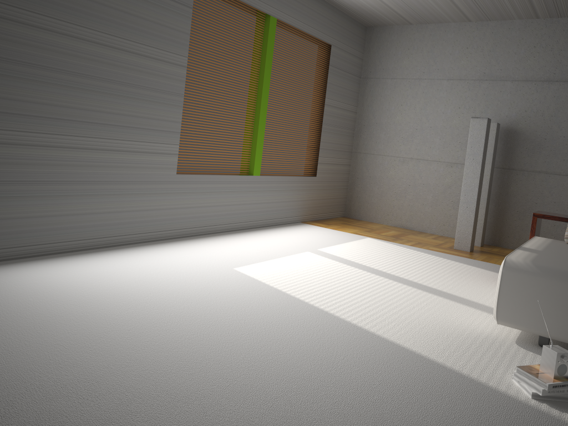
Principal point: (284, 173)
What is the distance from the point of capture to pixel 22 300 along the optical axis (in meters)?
2.88

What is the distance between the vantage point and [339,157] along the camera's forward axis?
778 cm

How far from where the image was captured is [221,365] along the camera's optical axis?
233cm

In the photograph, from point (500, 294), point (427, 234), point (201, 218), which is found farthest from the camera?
point (427, 234)

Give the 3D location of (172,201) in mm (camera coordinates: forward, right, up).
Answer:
(4921, -1122, -274)

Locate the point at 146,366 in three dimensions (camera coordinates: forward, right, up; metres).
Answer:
(2.25, -0.63, -0.88)

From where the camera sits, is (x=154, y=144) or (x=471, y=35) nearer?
(x=154, y=144)

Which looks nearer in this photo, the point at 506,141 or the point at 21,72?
the point at 21,72

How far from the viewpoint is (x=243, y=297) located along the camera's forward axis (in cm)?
339

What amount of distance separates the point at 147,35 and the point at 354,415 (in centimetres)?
362

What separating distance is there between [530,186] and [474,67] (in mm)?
1844

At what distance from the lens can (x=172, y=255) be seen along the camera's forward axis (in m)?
4.31

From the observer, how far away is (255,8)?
5736 mm

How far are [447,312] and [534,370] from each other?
1.12 m

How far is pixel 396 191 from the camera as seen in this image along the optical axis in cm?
768

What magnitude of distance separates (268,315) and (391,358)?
82 centimetres

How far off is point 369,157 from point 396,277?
3.72 meters

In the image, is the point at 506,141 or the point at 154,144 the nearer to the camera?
the point at 154,144

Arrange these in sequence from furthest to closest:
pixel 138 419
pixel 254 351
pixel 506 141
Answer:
pixel 506 141 → pixel 254 351 → pixel 138 419

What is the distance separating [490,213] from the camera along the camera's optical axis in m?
6.91

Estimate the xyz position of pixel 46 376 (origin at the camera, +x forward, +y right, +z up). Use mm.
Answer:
(2063, -998, -852)

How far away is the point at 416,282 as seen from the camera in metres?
4.33

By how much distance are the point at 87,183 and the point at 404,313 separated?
2.73 meters
